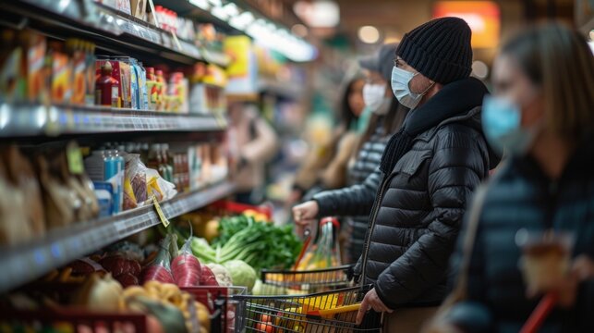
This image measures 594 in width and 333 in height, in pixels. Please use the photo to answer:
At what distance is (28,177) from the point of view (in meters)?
2.65

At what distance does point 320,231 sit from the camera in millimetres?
5578

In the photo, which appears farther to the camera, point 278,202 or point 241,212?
point 278,202

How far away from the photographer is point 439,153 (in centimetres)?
363

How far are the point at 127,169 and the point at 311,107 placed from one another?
12.0 meters

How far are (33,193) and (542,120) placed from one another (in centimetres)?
165

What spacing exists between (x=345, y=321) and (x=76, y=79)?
67.2 inches

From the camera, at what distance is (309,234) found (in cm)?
492

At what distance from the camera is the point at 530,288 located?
226 centimetres

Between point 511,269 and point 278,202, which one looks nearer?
point 511,269

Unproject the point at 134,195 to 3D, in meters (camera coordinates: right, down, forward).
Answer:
(-0.77, 0.14, 3.77)

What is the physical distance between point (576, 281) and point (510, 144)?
1.50 ft

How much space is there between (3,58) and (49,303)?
33.5 inches

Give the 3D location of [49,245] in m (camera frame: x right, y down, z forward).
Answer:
(-0.78, 0.25, 2.52)

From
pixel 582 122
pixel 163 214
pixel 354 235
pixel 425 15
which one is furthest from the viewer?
pixel 425 15

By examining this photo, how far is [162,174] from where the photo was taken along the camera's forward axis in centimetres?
463

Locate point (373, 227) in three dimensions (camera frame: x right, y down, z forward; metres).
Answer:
(0.37, 0.29, 3.86)

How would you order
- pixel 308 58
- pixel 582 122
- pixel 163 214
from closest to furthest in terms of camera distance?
pixel 582 122
pixel 163 214
pixel 308 58

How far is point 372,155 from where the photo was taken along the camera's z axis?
17.9 feet

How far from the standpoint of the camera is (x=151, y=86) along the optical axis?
14.1 feet

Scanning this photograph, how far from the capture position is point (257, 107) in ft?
31.9

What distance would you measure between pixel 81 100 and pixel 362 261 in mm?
1660

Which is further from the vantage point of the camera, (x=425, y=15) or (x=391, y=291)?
(x=425, y=15)
